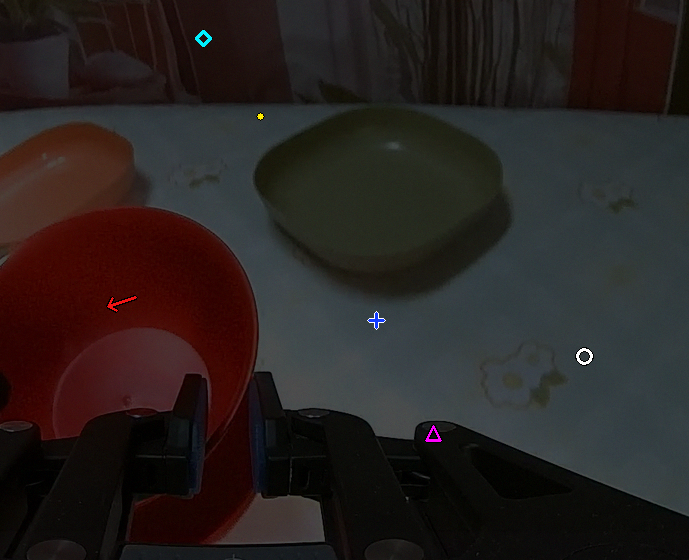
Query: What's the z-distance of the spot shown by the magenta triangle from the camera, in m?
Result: From the lens, the spot shown by the magenta triangle is about 0.091 m away.
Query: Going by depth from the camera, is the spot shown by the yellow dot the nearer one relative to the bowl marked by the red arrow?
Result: no
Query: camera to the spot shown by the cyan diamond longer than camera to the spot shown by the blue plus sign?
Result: yes
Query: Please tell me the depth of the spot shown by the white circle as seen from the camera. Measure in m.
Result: The camera depth at the spot shown by the white circle is 0.294 m.
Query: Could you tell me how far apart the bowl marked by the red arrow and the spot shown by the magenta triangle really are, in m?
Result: The distance separating the bowl marked by the red arrow and the spot shown by the magenta triangle is roughly 0.136 m.
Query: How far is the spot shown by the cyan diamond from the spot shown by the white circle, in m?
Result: The segment joining the spot shown by the cyan diamond and the spot shown by the white circle has a length of 0.489 m.
